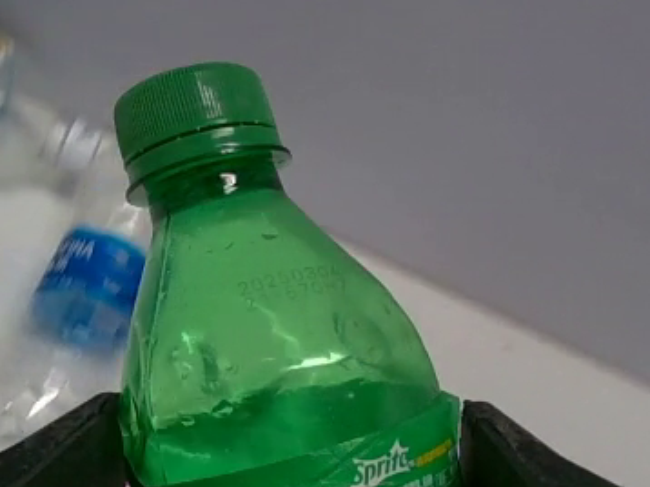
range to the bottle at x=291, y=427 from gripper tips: 4.4 centimetres
